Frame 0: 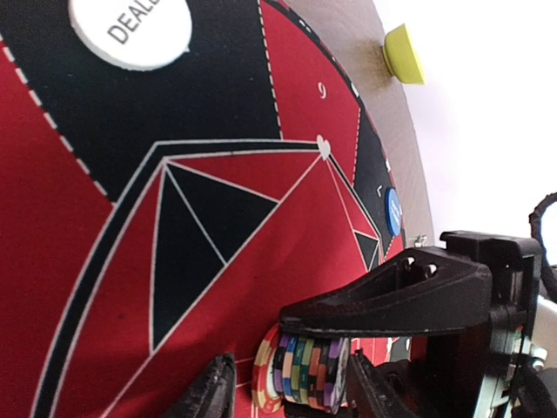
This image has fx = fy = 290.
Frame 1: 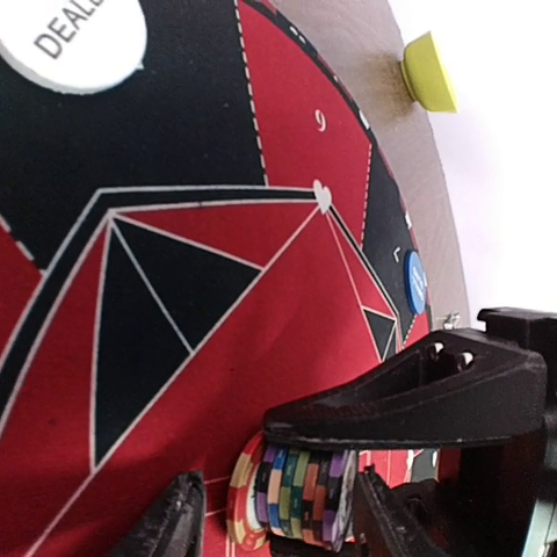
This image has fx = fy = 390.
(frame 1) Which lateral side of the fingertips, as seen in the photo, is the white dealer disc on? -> left
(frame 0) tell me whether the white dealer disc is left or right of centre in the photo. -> left
